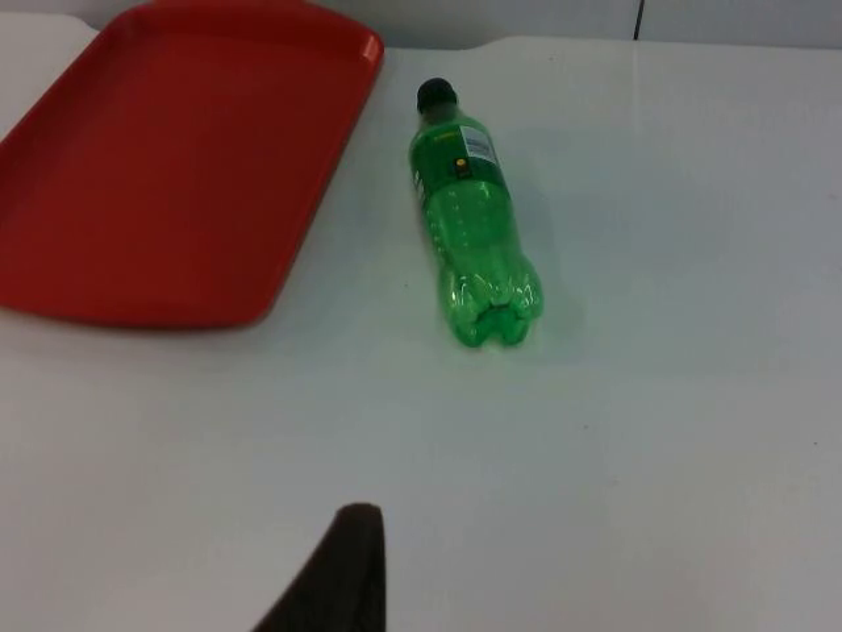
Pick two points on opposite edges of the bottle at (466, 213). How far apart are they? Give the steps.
Real size ≈ 5.6 cm
Edge pixels: (426, 227), (509, 199)
Size in the image = √((509 − 426)² + (227 − 199)²) = 88 px
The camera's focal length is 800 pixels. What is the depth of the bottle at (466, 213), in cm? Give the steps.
Distance = focal length × real size / size in the image = 800 × 5.6 / 88 = 50.9 cm
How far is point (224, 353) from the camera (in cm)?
49.8
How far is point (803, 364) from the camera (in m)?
0.480
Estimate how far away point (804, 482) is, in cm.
43.0
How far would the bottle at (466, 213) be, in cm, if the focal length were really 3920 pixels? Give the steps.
Distance = focal length × real size / size in the image = 3920 × 5.6 / 88 = 249.5 cm
